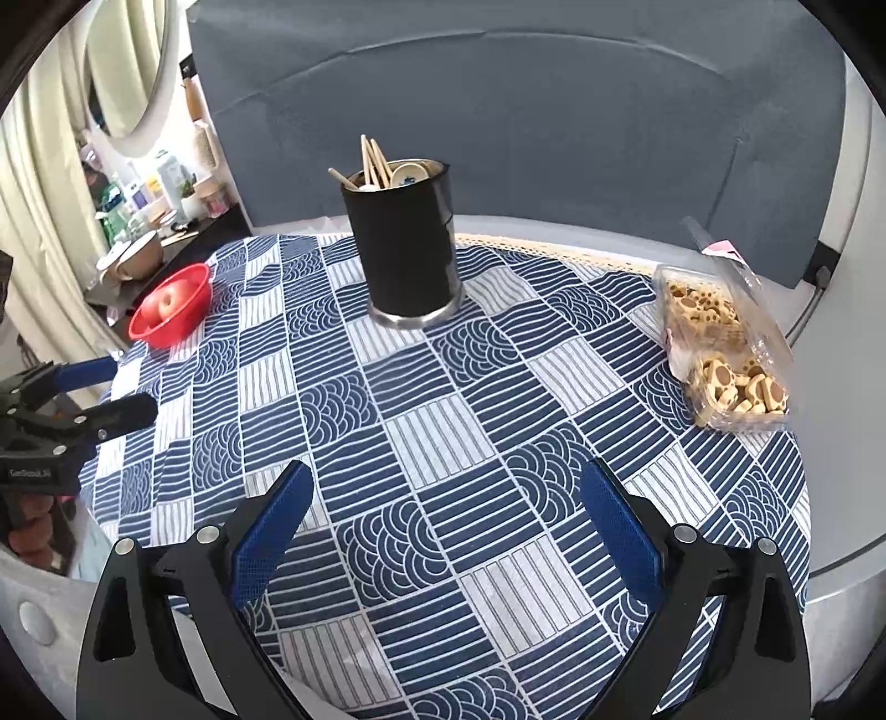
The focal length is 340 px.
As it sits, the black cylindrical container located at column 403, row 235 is 5.8 inches tall.
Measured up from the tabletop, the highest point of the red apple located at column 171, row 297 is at 3.0 inches.
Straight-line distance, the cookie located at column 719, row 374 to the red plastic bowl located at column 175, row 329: 26.3 inches.
